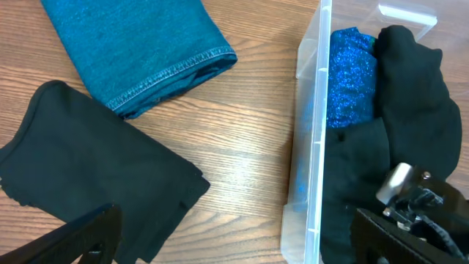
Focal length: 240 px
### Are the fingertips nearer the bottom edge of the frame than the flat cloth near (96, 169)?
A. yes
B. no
A. yes

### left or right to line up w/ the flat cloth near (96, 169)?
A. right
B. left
B. left

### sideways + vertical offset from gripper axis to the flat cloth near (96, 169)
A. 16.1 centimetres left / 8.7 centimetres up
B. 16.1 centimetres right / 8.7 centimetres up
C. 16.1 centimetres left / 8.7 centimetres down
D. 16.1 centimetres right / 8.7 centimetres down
C. 16.1 centimetres left / 8.7 centimetres down

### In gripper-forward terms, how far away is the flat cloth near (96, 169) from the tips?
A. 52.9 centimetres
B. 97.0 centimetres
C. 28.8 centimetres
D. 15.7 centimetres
D. 15.7 centimetres

